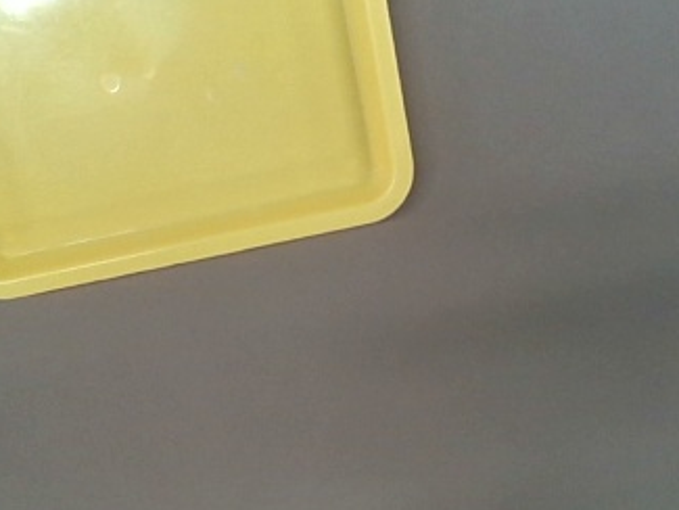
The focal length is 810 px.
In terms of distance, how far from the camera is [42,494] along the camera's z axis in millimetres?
625

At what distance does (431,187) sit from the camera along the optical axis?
0.601 m

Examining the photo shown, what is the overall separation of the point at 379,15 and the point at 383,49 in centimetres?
2.2

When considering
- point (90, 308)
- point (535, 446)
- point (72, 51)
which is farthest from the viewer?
point (535, 446)

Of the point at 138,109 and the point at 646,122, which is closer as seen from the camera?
the point at 138,109

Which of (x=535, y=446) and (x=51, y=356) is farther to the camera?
(x=535, y=446)

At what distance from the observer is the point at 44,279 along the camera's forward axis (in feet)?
1.835

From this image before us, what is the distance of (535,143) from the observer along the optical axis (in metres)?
0.602

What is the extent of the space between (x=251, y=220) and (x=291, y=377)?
13.0 centimetres

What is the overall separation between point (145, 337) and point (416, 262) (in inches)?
8.37

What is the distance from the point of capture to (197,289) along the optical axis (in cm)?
59.9

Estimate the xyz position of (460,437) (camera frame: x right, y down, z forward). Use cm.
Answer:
(9.5, 14.5, 65.1)

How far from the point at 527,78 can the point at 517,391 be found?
0.787ft

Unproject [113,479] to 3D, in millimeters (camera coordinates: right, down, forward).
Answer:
(-180, 179, 628)

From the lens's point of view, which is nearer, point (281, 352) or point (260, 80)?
point (260, 80)

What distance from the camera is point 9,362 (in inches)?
23.49

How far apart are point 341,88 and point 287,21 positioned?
0.060 m

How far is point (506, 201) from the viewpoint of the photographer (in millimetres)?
610

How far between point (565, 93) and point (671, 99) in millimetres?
79

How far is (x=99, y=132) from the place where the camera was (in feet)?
1.851

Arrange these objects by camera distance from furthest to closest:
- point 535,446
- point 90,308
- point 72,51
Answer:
point 535,446, point 90,308, point 72,51

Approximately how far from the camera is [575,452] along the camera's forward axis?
66.5 centimetres

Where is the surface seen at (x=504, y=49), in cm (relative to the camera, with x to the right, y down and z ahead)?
(11.5, -14.5, 58.4)
